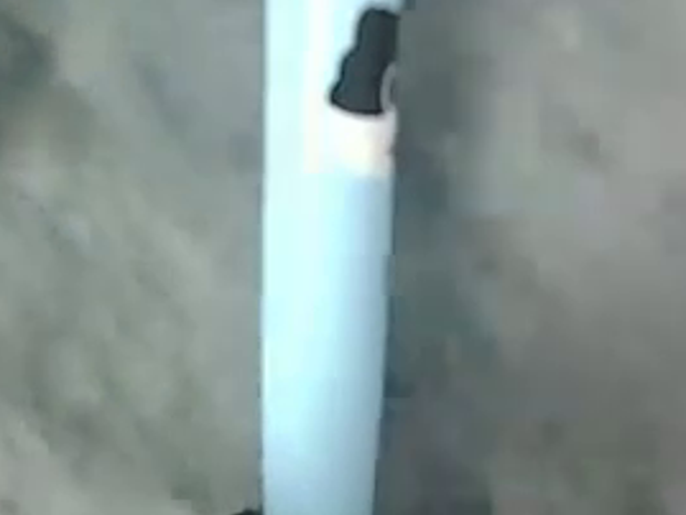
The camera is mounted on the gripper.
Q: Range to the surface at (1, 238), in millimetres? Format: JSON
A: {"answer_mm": 118}
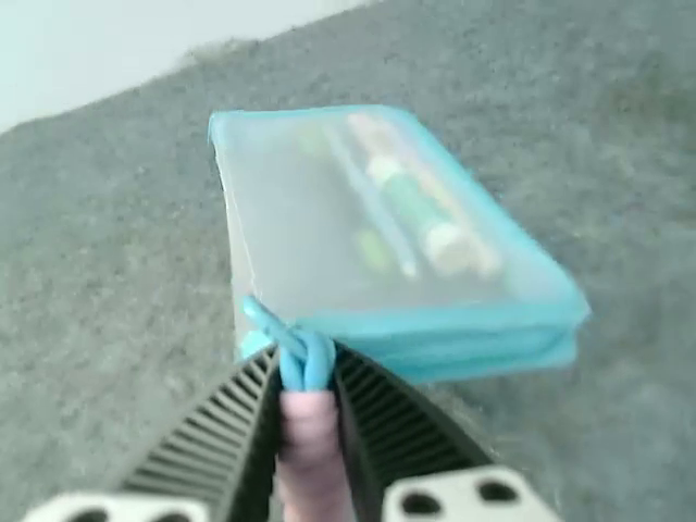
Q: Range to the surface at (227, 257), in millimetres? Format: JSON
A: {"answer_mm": 272}
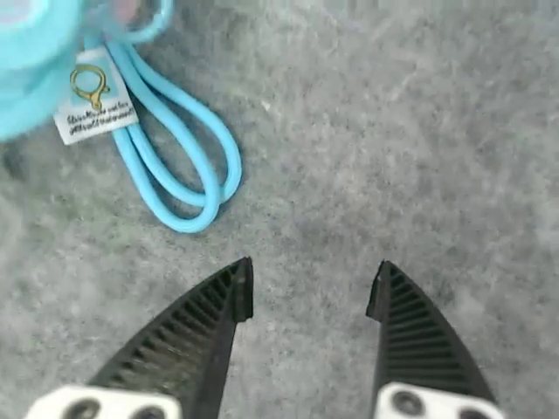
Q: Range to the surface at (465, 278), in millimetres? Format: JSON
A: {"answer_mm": 171}
